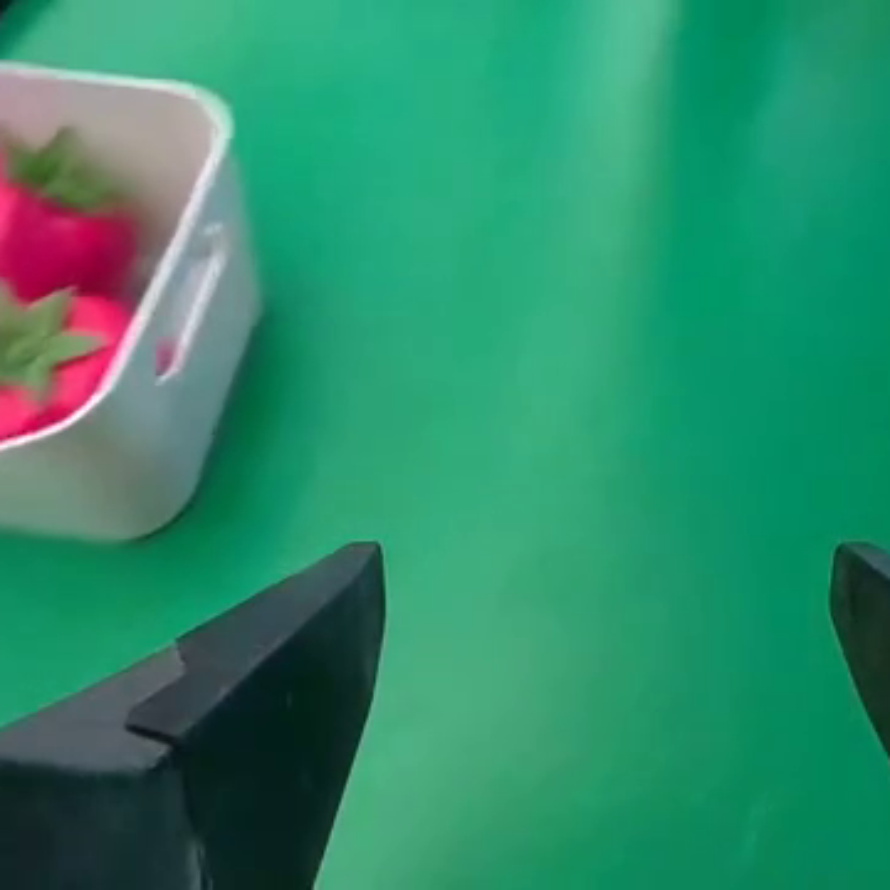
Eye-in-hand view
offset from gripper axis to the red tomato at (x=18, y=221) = 17.8 cm left / 3.9 cm up
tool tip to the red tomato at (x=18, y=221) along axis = 16.8 cm
